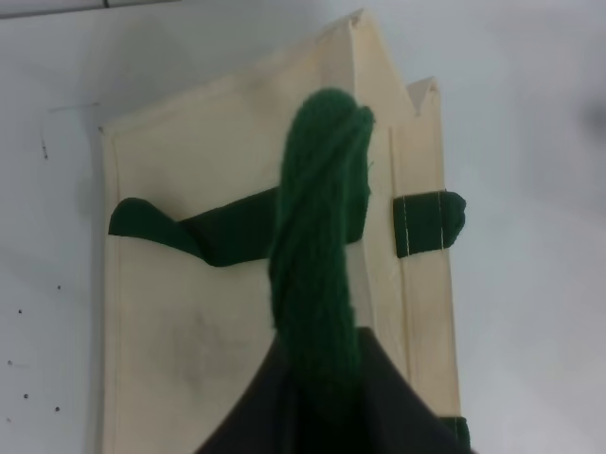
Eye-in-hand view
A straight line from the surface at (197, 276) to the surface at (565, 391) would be thirty centimetres long.
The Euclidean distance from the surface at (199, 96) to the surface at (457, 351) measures twenty-eight centimetres.
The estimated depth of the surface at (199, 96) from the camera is forty-four centimetres.
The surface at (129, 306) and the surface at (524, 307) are thirty-one centimetres apart.
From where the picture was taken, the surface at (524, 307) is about forty-six centimetres away.
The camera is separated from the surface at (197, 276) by forty-three centimetres.
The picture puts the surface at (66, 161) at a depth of forty-four centimetres.
